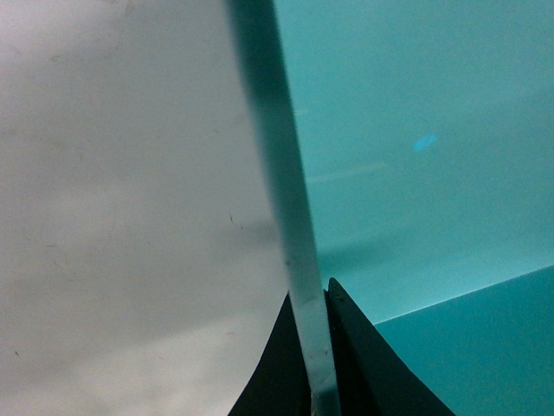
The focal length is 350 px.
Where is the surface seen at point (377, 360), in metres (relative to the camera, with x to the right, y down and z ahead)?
(0.019, 0.029, 0.071)

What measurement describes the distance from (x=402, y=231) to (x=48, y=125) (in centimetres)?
15.4

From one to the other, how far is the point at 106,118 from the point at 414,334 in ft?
0.563

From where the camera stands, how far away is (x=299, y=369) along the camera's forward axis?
0.223 feet

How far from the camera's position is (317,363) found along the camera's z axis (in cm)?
7.0

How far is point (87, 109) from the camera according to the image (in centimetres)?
13.2

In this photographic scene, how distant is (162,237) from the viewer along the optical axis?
0.522ft

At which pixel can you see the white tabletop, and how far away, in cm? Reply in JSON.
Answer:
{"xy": [131, 217], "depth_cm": 15.3}

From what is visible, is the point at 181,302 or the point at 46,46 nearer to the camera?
the point at 46,46

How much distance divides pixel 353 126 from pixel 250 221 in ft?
0.202

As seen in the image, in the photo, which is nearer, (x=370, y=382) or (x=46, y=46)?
(x=370, y=382)

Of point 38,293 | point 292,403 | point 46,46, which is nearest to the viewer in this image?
point 292,403

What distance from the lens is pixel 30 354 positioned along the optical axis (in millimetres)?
182

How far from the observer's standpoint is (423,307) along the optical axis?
18.4cm

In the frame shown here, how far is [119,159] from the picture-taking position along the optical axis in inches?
5.58

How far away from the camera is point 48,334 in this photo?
177 millimetres

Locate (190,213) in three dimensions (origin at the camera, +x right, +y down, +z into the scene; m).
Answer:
(-0.042, -0.001, 0.156)

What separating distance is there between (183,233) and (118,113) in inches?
2.24
